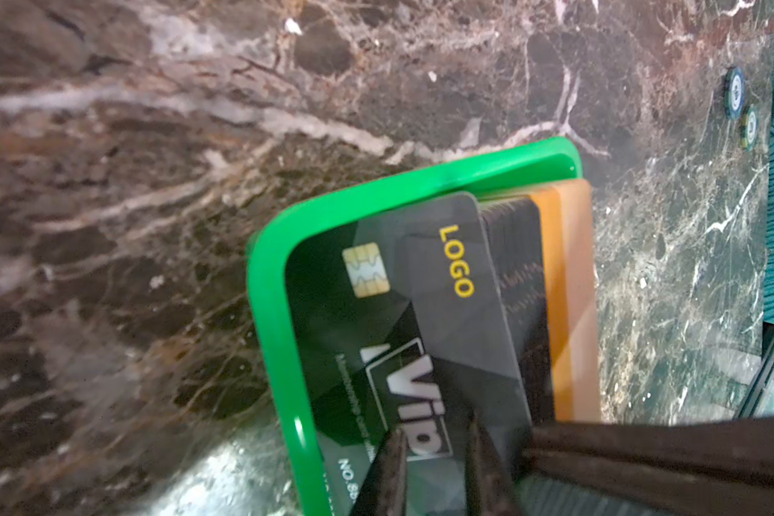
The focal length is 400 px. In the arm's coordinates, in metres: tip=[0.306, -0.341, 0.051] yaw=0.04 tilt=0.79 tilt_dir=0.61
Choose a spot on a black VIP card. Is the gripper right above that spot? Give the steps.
Black VIP card: at (359, 330)
Where the gripper would land: (426, 449)
Gap right in the picture ≈ -0.011 m
Gap up in the picture ≈ 0.026 m
Picture right, in the arm's axes = (cos(yaw), sin(yaw)) = (cos(0.04), sin(0.04)) = (0.999, 0.040)
Picture up, in the arm's axes = (-sin(yaw), cos(yaw)) = (-0.040, 0.999)
Move = gap right * picture right + gap up * picture up = -0.011 * (0.999, 0.040) + 0.026 * (-0.040, 0.999) = (-0.012, 0.026) m
Target = tip + move = (0.306, -0.341) + (-0.012, 0.026) = (0.294, -0.315) m
Distance to move = sqrt((-0.012)^2 + 0.026^2) = 0.029 m
Lined up (within 0.02 m)? 0.029 >= 0.02, so no
